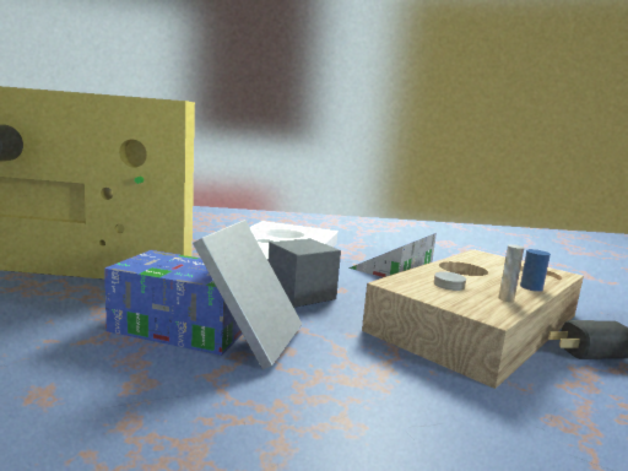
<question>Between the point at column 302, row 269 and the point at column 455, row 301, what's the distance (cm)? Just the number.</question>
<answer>13.1</answer>
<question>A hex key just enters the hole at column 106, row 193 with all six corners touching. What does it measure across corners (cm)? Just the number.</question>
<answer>1.1</answer>
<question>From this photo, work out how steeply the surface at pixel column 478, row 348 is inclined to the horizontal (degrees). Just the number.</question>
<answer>90</answer>
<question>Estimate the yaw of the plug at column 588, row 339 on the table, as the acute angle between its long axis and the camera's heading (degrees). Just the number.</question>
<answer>80</answer>
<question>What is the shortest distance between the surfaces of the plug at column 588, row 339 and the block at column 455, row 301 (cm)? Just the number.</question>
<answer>0.4</answer>
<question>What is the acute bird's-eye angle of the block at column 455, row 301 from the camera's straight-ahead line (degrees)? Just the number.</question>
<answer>42</answer>
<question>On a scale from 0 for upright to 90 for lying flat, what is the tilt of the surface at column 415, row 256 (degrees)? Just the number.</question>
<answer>0</answer>
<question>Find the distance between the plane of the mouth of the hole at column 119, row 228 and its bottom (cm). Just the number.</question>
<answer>0.4</answer>
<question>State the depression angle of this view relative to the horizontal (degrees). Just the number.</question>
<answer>13</answer>
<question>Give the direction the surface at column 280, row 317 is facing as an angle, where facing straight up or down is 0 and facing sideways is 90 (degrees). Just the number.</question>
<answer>56</answer>
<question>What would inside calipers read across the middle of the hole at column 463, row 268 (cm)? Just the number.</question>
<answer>4.4</answer>
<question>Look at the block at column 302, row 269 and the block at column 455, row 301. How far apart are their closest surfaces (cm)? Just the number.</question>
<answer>5.7</answer>
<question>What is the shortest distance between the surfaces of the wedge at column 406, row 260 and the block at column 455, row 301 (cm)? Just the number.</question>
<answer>5.1</answer>
